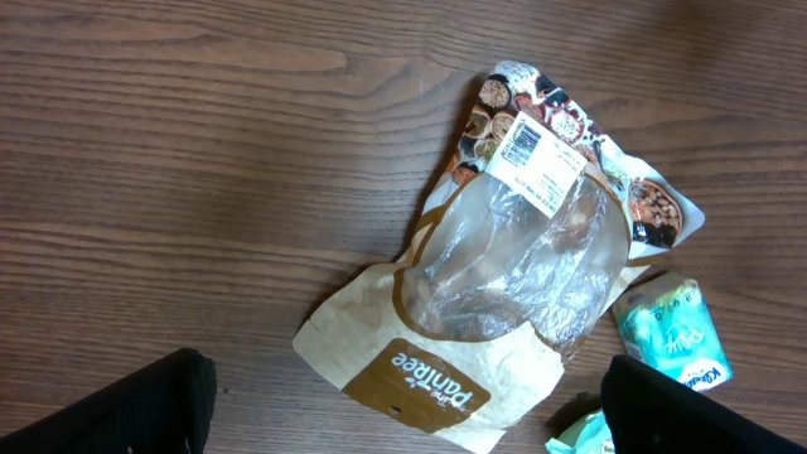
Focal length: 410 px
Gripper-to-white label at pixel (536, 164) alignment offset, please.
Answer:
7.0 cm to the right, then 0.7 cm up.
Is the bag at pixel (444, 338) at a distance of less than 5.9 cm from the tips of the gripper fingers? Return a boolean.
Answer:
False
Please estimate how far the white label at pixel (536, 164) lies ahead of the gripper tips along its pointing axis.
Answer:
~13.8 cm.
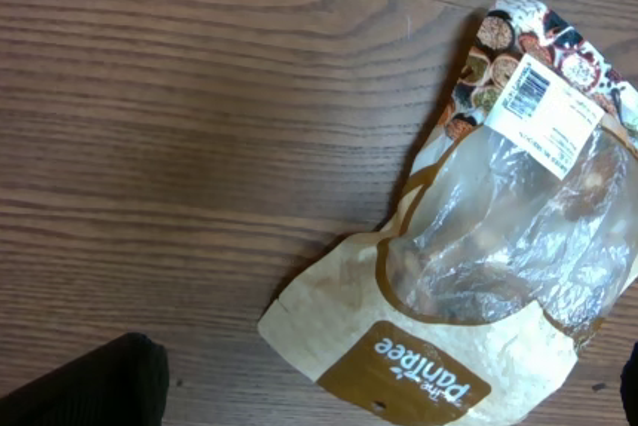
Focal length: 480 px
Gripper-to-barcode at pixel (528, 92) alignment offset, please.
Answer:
6.2 cm to the right, then 1.7 cm up.
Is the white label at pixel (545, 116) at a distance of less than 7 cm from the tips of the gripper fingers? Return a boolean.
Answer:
False
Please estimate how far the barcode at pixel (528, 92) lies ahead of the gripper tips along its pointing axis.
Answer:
~14.4 cm.
